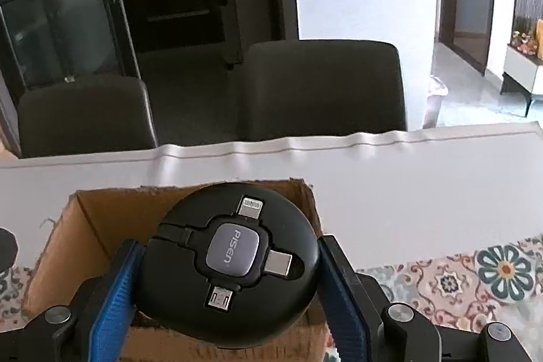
Input: If you covered the half of the photo that does show the part of the cardboard box located at x=98, y=220, which half would stay visible, right or left?
Output: right
Input: Would the part of the cardboard box located at x=98, y=220 survive a crop that discards the right half of the image?
Output: yes
